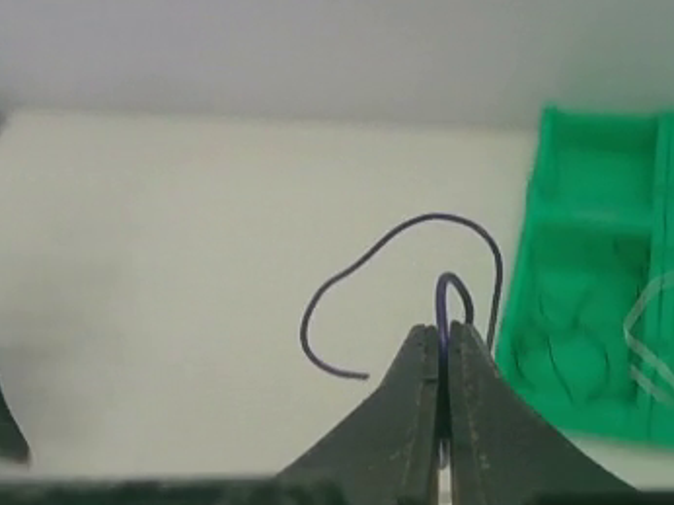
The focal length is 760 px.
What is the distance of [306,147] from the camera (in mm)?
876

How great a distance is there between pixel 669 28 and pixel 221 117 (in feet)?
1.728

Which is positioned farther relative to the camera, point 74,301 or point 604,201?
point 74,301

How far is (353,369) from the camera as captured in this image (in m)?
0.680

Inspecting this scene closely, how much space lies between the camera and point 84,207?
898 millimetres

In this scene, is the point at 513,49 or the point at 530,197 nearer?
the point at 530,197

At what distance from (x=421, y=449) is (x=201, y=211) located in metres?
0.782

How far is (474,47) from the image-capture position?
0.755m

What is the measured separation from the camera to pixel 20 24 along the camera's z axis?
931 mm

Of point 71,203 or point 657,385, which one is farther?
point 71,203

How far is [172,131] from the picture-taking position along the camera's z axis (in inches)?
37.37

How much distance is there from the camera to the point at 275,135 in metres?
0.902

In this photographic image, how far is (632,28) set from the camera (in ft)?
2.238

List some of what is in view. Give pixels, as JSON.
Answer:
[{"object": "dark wire", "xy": [380, 244]}]

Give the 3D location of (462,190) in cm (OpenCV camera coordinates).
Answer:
(13.1, -6.5, 78.1)

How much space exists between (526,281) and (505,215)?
14.3cm

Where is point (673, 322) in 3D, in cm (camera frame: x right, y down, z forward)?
(25.7, 5.4, 55.1)

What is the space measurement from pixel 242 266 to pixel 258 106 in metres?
0.228
